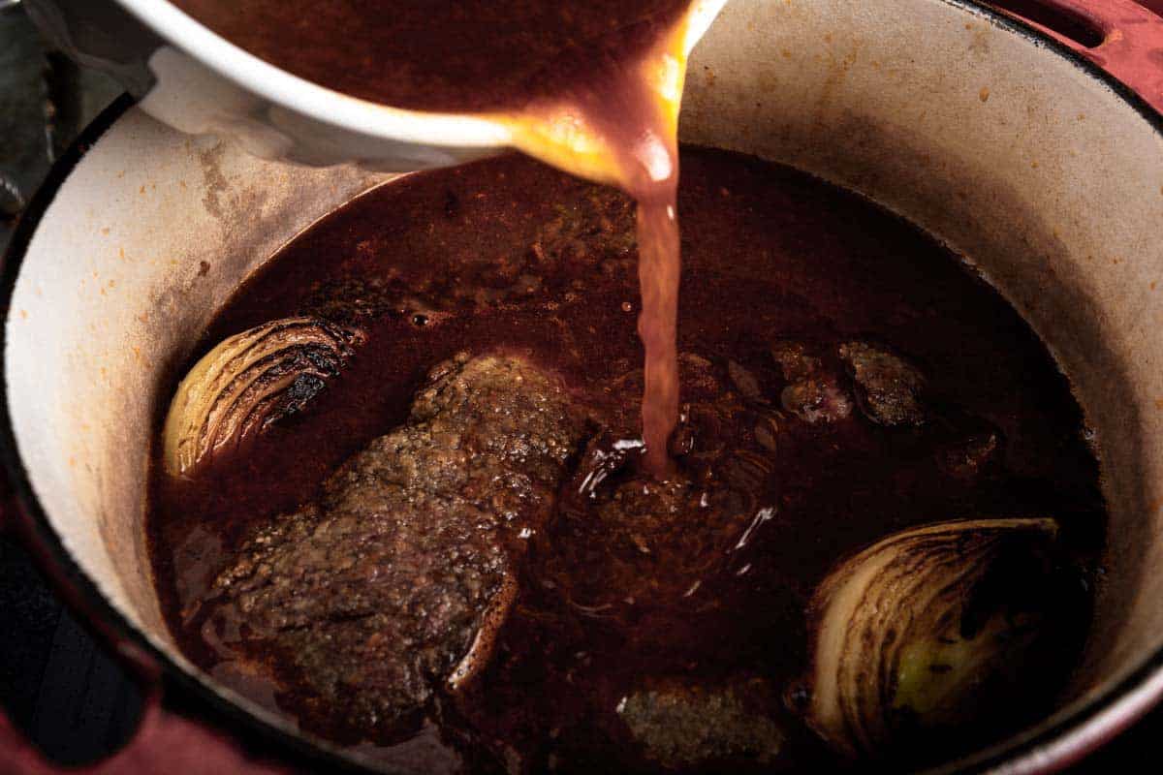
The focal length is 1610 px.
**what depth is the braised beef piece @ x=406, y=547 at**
about 37.9 cm

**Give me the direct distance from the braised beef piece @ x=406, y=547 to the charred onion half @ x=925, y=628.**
about 12.0 cm

